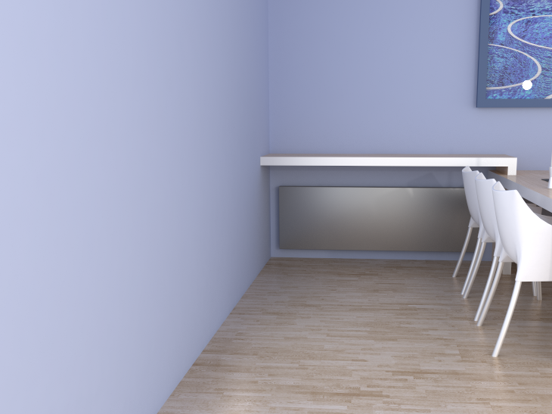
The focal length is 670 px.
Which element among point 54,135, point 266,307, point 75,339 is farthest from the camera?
point 266,307

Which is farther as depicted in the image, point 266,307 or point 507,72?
point 507,72

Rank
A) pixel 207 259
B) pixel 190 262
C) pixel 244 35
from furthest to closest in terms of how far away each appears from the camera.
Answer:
pixel 244 35
pixel 207 259
pixel 190 262

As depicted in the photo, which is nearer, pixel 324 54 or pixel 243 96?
pixel 243 96

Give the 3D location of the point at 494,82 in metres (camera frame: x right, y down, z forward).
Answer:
(1.64, -0.93, 4.99)

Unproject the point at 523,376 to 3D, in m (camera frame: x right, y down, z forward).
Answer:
(1.09, 0.74, 2.87)

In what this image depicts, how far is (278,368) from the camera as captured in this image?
3.01 meters

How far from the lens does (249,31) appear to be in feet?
14.6

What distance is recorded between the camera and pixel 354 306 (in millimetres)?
4010

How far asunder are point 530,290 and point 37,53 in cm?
360

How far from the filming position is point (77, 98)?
1.89 metres

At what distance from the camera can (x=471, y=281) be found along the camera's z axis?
4118mm

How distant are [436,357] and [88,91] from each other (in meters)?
2.03

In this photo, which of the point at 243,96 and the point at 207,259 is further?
the point at 243,96

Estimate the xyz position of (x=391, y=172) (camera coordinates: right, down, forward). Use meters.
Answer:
(0.91, -0.27, 5.26)

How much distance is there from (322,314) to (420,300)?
693 mm

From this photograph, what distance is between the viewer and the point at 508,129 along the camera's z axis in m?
5.09

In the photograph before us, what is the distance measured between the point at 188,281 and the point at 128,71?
42.6 inches

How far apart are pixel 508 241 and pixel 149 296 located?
5.70 feet

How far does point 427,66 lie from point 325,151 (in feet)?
3.30

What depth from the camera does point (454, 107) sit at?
5.12 meters

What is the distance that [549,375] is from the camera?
2878 mm

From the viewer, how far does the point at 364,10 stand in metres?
5.13
